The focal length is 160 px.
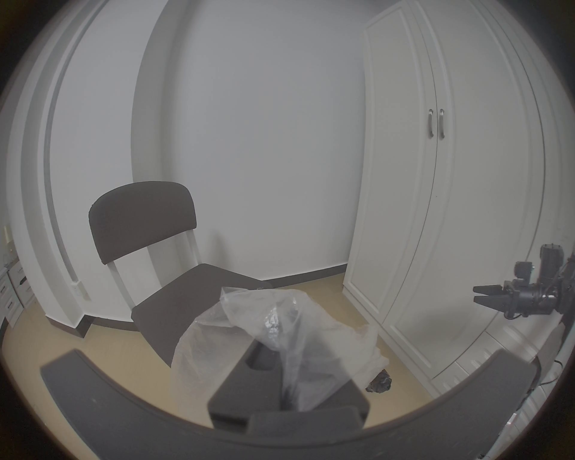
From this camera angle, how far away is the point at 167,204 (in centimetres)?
45.9

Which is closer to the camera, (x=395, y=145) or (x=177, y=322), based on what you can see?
(x=177, y=322)

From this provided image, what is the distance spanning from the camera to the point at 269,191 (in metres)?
0.87

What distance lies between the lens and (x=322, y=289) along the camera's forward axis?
3.628 feet

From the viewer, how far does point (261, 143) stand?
0.76 m

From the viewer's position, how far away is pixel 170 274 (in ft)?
2.22

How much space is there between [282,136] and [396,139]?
1.883ft

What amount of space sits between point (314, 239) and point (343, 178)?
0.46m

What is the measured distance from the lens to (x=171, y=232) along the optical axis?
1.564ft

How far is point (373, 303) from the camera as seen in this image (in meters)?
0.75

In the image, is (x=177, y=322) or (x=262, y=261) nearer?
(x=177, y=322)

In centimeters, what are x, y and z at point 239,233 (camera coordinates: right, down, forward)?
(-28.3, 1.9, 89.6)

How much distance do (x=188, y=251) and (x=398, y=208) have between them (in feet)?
3.69

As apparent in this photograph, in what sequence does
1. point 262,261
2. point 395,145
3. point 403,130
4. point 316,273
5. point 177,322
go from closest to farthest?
point 177,322 < point 403,130 < point 395,145 < point 262,261 < point 316,273

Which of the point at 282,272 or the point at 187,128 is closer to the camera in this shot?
the point at 187,128

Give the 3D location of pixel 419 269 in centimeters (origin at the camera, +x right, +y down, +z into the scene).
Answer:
(53.8, 16.1, 49.9)

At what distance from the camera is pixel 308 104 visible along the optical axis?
2.428ft

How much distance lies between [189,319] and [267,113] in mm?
956

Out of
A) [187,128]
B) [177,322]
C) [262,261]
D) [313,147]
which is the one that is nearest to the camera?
[177,322]

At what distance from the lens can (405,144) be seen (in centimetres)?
49.2

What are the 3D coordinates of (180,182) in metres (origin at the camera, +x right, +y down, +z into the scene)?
(-0.557, -0.248, 0.694)

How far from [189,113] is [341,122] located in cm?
87.5

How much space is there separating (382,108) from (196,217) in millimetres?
1112
